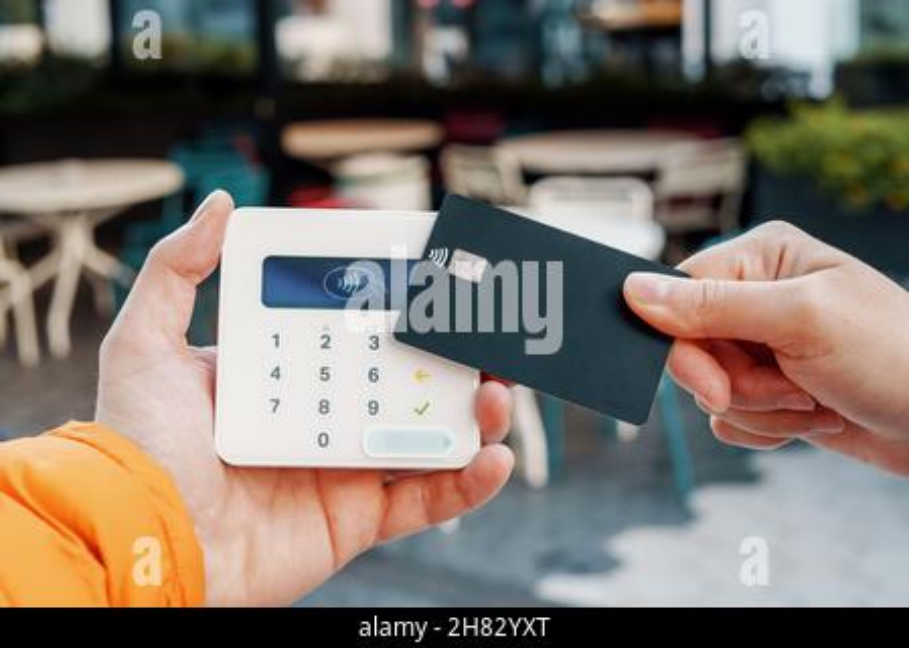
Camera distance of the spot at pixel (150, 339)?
Looks like 65.1 cm.
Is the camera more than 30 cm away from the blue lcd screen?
Yes
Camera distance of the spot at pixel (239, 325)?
59.6 cm.
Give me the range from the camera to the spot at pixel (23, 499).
Its depth is about 59.0 cm.
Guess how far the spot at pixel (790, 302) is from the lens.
Somewhere near 63.4 cm.
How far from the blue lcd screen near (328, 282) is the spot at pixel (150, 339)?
It's about 8.6 cm.
